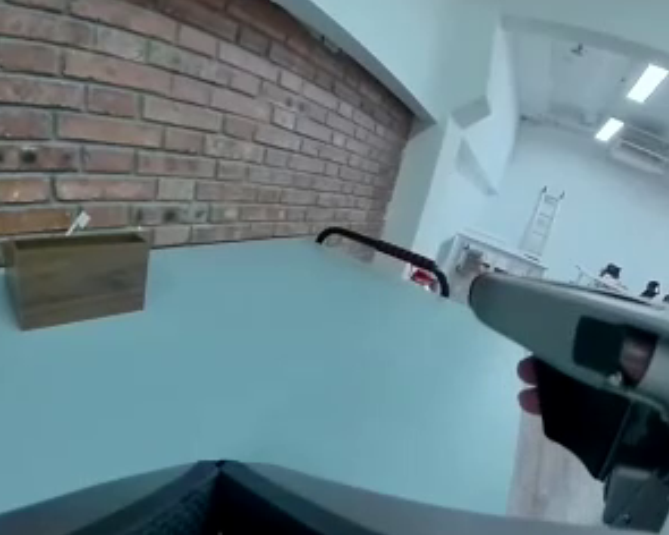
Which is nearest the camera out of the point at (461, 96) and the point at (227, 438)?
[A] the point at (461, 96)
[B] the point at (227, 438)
[B] the point at (227, 438)
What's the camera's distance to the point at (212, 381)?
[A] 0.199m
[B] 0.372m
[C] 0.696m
[B] 0.372m
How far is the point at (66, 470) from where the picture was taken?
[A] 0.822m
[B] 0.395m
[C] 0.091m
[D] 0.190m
[D] 0.190m
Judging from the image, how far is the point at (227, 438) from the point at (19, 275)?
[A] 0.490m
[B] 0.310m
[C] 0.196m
[B] 0.310m
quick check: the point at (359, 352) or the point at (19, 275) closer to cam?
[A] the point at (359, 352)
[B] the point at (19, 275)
[B] the point at (19, 275)
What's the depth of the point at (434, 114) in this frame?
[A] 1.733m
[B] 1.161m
[A] 1.733m
